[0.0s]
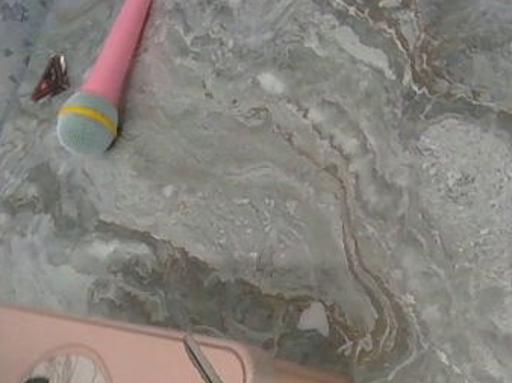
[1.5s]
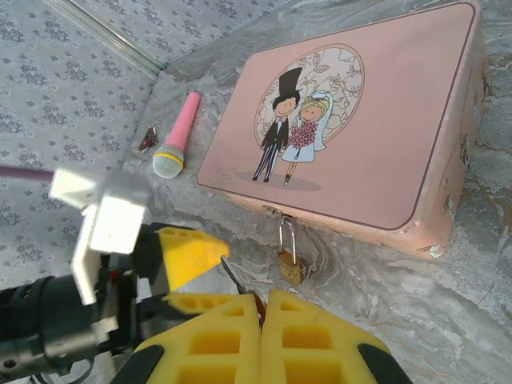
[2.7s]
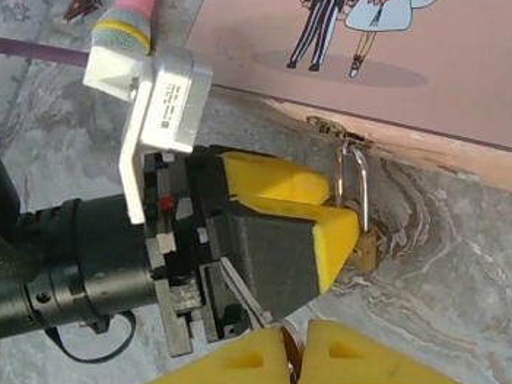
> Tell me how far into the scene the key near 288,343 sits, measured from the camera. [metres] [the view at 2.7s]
0.086
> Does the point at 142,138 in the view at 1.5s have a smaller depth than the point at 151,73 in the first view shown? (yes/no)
No
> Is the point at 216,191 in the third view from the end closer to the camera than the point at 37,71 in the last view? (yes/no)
Yes
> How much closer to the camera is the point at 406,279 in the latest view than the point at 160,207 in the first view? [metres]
0.163
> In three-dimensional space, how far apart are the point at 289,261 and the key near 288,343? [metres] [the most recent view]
0.163
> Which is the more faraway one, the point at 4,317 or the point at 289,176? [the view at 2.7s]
point at 289,176
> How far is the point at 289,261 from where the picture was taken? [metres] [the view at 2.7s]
0.249
